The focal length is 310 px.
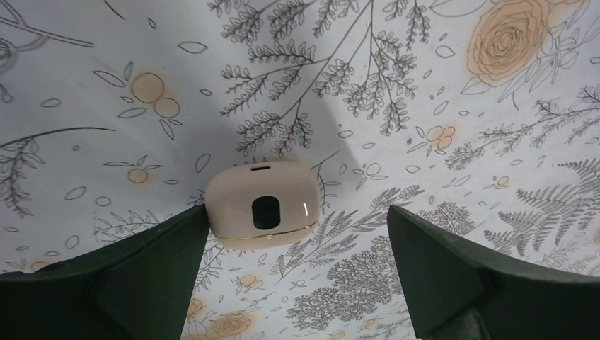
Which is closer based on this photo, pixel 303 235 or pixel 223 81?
pixel 223 81

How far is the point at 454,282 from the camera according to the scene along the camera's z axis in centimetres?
8.4

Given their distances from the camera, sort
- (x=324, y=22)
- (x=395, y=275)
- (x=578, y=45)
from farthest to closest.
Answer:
(x=395, y=275) > (x=578, y=45) > (x=324, y=22)

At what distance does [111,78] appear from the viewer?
0.368 feet

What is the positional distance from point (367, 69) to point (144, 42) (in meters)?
0.09

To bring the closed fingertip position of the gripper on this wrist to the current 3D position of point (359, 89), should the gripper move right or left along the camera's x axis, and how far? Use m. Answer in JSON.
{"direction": "right", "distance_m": 0.028}

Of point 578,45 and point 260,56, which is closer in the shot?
point 260,56

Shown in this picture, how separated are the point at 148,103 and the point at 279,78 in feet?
0.18

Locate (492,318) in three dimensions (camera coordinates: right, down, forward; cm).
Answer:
(4.2, 3.2, 6.7)

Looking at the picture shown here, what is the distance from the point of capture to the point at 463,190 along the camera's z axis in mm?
189

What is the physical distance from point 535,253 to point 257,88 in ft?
0.89

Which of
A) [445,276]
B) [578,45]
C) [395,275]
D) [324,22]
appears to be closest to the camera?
[445,276]

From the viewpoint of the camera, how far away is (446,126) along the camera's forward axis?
0.16 m

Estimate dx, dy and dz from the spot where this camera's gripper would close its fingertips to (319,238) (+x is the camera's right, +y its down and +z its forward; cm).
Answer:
(1.3, 2.1, 3.7)

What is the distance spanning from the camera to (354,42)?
0.405ft

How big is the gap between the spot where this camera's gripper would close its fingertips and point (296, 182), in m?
0.02

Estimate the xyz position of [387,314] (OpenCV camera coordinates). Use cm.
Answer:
(7.4, 12.1, 26.1)

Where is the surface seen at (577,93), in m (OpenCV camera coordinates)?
(0.150, -0.043, 0.164)

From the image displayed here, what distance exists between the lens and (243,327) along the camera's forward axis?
0.23 meters

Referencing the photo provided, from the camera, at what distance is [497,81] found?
149 mm

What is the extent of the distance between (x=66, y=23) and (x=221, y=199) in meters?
0.08

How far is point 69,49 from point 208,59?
0.05 metres

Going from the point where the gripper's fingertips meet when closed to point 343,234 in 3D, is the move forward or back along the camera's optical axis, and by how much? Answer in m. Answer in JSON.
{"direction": "forward", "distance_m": 0.040}

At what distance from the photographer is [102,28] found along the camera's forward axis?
0.338 feet

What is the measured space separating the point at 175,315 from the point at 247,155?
0.235ft

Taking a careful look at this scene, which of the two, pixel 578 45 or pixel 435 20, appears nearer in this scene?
pixel 435 20

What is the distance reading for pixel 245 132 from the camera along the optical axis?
0.14m
